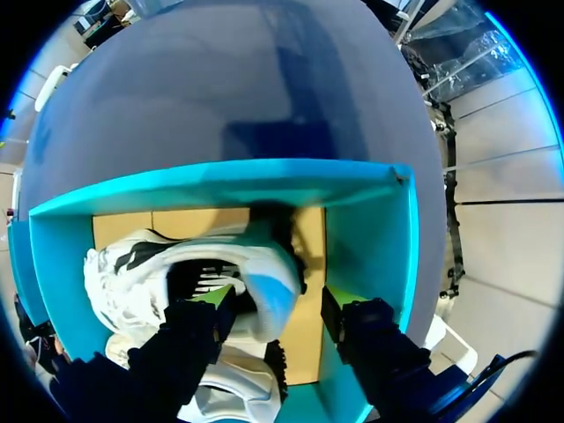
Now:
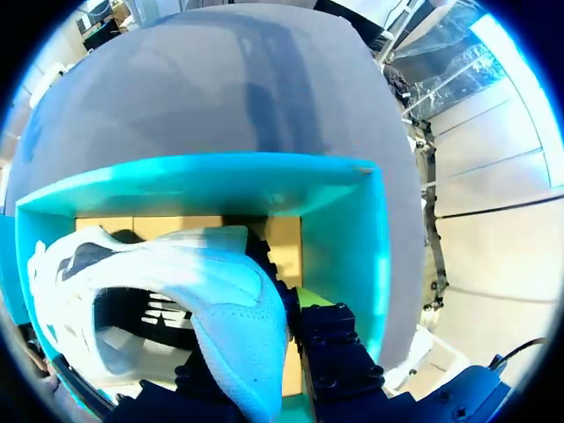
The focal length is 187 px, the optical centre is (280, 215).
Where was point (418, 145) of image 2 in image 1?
[438, 128]
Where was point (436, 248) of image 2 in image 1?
[454, 234]
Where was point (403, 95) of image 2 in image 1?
[422, 76]
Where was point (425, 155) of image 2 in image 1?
[445, 138]
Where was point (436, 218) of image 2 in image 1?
[456, 203]
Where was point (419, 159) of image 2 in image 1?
[439, 142]
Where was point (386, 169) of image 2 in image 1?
[411, 158]
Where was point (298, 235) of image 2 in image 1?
[322, 224]
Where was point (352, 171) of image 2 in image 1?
[389, 177]
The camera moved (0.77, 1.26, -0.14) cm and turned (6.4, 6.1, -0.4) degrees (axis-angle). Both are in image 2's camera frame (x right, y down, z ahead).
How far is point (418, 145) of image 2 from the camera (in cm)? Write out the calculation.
Match in image 1: (438, 128)
Lens distortion: too large to triangulate
Depth by eye: about 126.7 cm
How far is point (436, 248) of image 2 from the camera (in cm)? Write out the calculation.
Match in image 1: (454, 234)
Lens distortion: too large to triangulate
Depth by eye: about 120.5 cm
